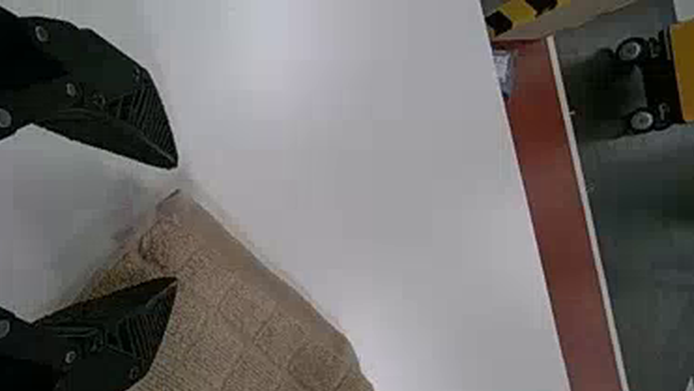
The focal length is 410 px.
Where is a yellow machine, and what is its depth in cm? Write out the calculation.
Pixel: (674, 58)
Edges: (665, 30), (682, 122)
Size in pixels = √((682 − 665)² + (122 − 30)²) = 94 px
Physical size ≈ 69.6 cm
Depth = focal length × physical size / size in pixels = 410 × 69.6 / 94 = 303.6 cm
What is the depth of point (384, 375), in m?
0.286
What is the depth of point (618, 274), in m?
2.816
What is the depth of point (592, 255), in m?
2.563
